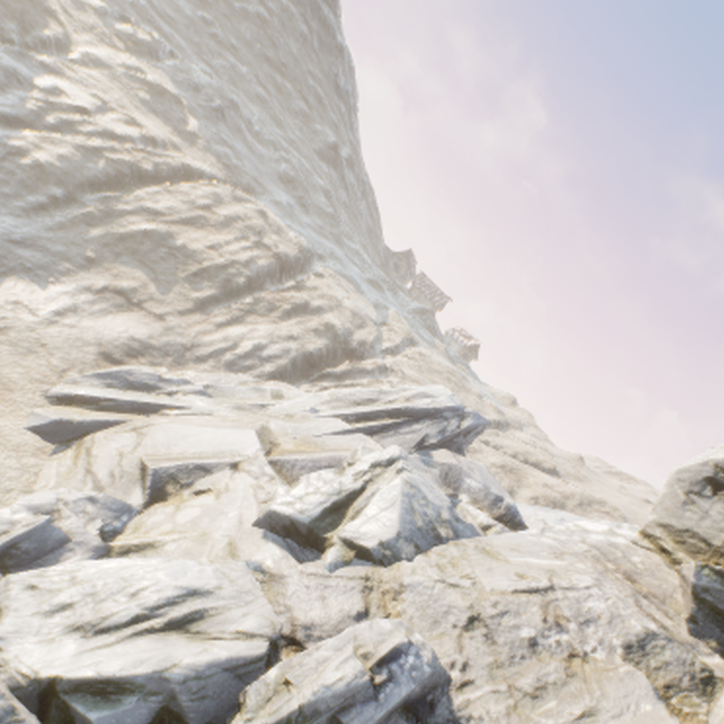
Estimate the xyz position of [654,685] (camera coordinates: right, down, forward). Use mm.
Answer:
(6574, 7278, 12848)

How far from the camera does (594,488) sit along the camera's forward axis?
47089 mm

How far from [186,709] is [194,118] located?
5326cm

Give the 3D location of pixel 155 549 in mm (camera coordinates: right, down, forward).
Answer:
(-5826, 5377, 17394)

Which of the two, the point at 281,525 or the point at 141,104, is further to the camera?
the point at 141,104

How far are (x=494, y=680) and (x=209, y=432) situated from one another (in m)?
14.3

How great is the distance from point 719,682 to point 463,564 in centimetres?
662

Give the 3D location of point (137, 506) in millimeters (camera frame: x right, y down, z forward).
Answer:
(-6916, 4571, 19251)

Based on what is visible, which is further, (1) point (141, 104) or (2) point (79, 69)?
(1) point (141, 104)

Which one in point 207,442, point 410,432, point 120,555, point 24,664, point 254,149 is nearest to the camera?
point 24,664

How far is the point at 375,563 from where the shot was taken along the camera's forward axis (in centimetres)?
1656

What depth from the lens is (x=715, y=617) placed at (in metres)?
14.5

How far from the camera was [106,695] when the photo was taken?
37.5 feet

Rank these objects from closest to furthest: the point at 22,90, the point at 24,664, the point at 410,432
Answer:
the point at 24,664 → the point at 410,432 → the point at 22,90

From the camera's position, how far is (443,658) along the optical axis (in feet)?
44.1

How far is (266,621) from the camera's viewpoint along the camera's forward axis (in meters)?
14.4

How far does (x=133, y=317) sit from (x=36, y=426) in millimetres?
10517

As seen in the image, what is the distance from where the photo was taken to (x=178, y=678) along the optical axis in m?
11.8

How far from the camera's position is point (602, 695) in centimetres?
1227

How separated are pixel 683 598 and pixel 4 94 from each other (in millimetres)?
40590

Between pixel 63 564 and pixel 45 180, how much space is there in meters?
25.9

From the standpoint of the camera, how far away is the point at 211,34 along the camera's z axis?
78.6 meters
